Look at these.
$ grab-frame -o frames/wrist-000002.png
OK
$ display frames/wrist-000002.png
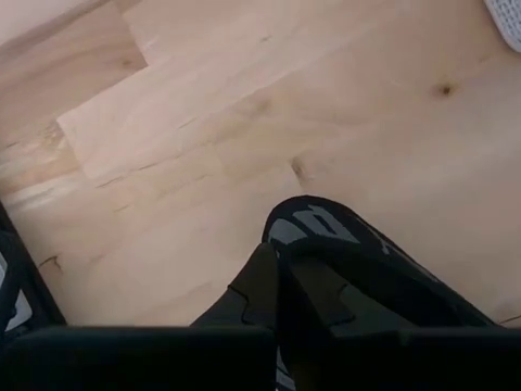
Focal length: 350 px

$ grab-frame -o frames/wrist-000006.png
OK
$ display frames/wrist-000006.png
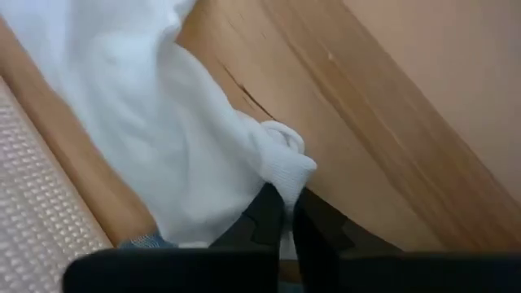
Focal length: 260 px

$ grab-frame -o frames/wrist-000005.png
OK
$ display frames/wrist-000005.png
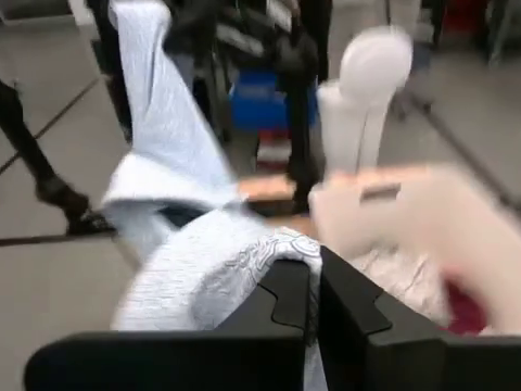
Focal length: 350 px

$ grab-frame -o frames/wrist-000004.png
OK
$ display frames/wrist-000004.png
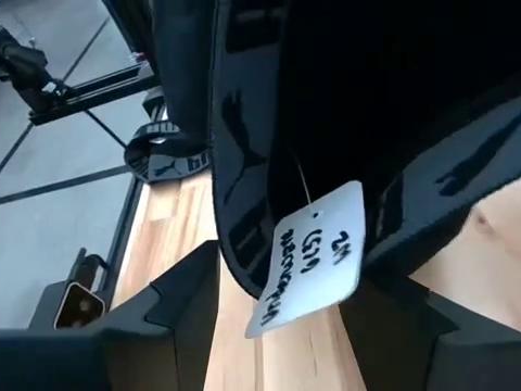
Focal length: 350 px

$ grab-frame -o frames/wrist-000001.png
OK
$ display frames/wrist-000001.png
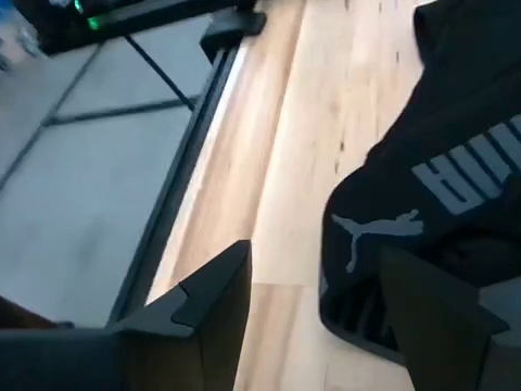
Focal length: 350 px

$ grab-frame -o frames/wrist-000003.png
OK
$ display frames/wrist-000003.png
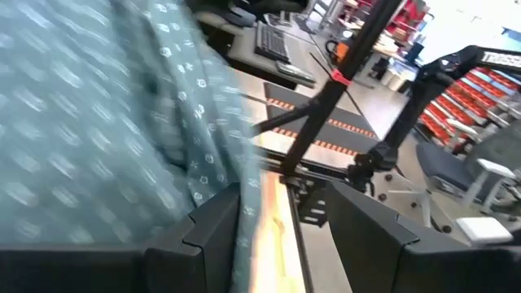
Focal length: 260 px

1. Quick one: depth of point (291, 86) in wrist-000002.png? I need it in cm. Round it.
around 21 cm
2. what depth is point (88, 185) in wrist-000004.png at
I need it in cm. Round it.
around 187 cm
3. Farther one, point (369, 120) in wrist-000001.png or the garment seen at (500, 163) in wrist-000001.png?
point (369, 120) in wrist-000001.png
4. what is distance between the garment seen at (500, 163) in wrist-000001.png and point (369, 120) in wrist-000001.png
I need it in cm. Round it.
around 9 cm
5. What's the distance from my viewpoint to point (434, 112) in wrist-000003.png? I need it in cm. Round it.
around 360 cm
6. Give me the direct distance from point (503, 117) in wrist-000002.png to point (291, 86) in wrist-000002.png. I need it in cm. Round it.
around 13 cm
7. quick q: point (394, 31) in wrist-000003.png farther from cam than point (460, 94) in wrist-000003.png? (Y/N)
Y
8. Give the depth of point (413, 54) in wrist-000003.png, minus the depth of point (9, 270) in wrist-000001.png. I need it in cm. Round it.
288 cm
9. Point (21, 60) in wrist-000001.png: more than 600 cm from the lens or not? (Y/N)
N
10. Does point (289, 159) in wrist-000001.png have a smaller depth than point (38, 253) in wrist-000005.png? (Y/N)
Y
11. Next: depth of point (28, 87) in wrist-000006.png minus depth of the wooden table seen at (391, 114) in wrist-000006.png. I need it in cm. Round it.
around 3 cm
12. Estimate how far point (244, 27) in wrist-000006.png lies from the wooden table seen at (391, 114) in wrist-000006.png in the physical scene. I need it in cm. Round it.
around 6 cm
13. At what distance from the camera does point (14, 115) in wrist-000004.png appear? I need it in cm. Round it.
around 293 cm
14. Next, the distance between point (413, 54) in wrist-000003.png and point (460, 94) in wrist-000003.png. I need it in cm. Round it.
around 138 cm
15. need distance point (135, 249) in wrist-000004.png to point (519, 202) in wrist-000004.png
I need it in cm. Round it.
around 33 cm
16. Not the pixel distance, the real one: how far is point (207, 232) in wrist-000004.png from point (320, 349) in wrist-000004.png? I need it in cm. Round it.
around 15 cm
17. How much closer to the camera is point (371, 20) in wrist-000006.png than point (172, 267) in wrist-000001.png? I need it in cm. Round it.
11 cm
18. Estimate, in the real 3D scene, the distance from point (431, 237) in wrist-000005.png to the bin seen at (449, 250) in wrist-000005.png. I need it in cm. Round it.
around 4 cm
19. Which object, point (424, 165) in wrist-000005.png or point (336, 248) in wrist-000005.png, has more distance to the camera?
point (424, 165) in wrist-000005.png
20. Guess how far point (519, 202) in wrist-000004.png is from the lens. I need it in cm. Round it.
around 27 cm
